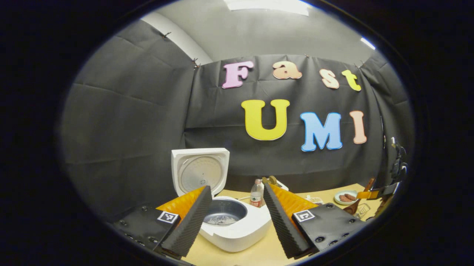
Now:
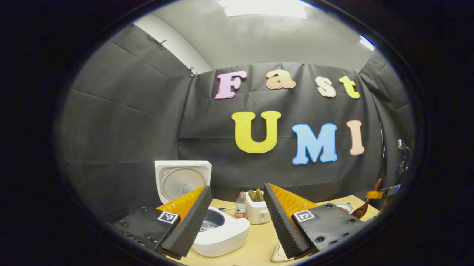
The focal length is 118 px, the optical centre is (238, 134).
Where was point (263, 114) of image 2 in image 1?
[272, 102]
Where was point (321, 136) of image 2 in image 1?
[327, 124]
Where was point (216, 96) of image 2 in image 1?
[223, 86]
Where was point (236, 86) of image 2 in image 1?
[243, 76]
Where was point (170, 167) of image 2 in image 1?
[189, 156]
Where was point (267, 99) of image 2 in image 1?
[275, 88]
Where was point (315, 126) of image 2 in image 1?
[321, 115]
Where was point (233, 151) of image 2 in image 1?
[243, 139]
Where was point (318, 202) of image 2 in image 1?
[326, 188]
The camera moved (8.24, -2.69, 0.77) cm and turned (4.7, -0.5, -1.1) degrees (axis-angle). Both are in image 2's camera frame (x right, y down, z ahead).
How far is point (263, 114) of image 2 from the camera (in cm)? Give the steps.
In image 1: (272, 102)
Lens distortion: too large to triangulate
Depth ≈ 82.7 cm
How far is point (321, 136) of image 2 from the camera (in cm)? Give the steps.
In image 1: (327, 124)
Lens distortion: too large to triangulate
Depth ≈ 67.0 cm
